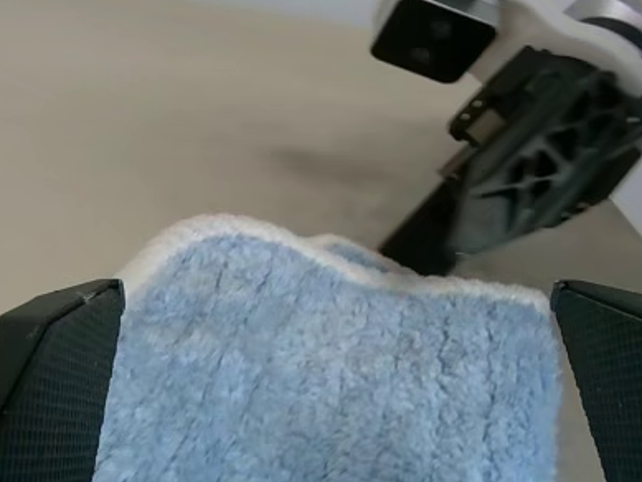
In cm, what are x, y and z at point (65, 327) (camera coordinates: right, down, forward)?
(-3.1, 1.1, 7.7)

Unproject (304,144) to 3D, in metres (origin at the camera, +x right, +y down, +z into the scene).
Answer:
(-0.009, -0.049, 0.333)

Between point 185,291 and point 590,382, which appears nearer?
point 590,382

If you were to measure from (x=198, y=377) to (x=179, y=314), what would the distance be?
0.081ft

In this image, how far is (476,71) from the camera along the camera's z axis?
24.3 cm

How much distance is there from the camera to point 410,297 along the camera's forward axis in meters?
0.225

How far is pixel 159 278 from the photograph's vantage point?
199 millimetres

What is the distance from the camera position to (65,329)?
0.077 metres

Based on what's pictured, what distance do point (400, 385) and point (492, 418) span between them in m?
0.028

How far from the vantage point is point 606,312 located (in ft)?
0.303

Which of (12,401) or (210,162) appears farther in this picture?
(210,162)

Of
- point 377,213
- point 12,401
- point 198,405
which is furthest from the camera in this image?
point 377,213

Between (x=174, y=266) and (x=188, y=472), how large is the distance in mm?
69

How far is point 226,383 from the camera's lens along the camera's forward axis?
18.0 centimetres

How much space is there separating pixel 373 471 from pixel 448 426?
0.028 meters

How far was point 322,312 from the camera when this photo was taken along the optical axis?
212 mm

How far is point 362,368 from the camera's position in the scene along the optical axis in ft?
0.649

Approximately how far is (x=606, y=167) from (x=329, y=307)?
10.9 centimetres

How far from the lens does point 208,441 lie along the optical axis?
0.544ft

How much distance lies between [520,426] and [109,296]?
13.8cm

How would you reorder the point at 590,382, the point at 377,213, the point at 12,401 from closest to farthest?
the point at 12,401 < the point at 590,382 < the point at 377,213

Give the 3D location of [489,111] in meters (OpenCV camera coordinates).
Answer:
(0.057, -0.044, 0.227)

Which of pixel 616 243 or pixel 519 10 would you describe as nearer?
pixel 519 10
